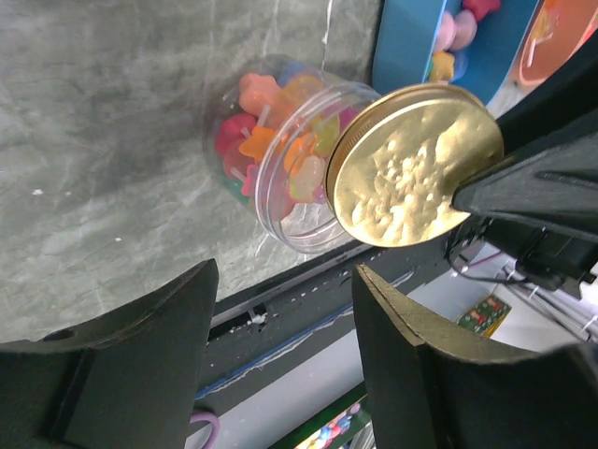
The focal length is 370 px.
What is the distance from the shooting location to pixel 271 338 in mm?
337

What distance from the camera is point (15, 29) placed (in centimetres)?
12.0

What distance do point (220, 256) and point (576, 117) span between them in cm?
20.4

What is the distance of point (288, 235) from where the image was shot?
17.2 centimetres

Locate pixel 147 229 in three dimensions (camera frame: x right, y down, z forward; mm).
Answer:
(-80, 1, 194)

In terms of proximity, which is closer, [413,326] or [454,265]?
[413,326]

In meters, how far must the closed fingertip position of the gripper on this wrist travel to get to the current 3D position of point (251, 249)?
0.109

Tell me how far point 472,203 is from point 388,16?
0.118m

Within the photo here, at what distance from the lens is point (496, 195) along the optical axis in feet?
0.503

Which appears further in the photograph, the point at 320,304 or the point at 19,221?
the point at 320,304

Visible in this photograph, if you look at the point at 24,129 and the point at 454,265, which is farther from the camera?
the point at 454,265

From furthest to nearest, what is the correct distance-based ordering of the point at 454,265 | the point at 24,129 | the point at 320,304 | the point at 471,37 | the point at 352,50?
1. the point at 454,265
2. the point at 320,304
3. the point at 471,37
4. the point at 352,50
5. the point at 24,129

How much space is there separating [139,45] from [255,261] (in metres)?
0.159

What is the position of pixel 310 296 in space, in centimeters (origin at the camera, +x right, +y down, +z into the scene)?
(1.2, 6.4, 34.0)

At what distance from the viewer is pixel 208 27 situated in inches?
6.19

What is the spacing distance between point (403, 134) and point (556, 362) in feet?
0.403

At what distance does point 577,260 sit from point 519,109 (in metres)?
0.357

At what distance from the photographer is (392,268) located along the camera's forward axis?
423 mm

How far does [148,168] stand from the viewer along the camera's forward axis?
17.6 centimetres

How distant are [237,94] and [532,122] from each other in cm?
13.7

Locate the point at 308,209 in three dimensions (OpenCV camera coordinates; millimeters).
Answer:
(6, -9, 187)

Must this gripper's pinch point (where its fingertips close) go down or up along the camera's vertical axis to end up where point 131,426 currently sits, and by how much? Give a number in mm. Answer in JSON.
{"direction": "down", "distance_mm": 24}

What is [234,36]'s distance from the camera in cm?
16.6

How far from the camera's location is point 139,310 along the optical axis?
0.092 m

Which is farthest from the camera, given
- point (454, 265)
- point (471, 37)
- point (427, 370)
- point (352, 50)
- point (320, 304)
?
point (454, 265)

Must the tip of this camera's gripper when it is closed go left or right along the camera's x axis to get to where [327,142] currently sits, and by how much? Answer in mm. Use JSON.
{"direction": "right", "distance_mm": 20}

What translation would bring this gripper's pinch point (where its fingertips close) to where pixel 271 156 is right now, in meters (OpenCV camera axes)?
(-0.005, -0.047, 0.003)
